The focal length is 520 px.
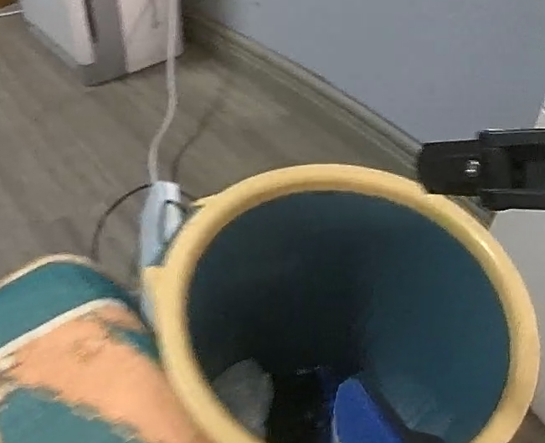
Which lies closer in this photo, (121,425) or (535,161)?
(535,161)

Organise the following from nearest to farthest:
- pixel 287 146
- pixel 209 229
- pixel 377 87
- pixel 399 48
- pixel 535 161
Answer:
pixel 535 161 < pixel 209 229 < pixel 399 48 < pixel 377 87 < pixel 287 146

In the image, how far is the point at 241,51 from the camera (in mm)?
993

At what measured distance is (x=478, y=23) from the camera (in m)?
0.597

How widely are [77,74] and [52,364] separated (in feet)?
2.780

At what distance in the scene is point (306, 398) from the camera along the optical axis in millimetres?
484

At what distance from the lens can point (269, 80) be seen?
0.967 metres

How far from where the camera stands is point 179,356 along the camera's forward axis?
281mm

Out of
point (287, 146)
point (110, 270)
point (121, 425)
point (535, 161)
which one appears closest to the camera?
point (535, 161)

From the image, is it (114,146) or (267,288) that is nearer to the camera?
(267,288)

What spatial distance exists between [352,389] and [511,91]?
616 millimetres

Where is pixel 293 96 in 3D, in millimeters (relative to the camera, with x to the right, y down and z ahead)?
(44, -228, 936)

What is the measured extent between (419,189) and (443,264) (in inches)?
2.45

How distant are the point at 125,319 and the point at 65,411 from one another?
0.264 ft

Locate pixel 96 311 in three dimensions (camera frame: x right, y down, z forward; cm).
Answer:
(-11.8, 6.1, 33.1)

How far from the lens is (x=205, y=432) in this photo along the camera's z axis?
254mm

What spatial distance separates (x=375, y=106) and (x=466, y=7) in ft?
0.817

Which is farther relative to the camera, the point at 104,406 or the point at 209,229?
the point at 209,229

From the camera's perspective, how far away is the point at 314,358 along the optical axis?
52.7cm

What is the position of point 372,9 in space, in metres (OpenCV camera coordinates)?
(0.163, -0.311, 0.718)

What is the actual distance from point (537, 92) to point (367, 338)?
0.374m

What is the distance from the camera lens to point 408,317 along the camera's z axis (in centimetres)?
45.8

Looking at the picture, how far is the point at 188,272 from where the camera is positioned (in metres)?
0.328
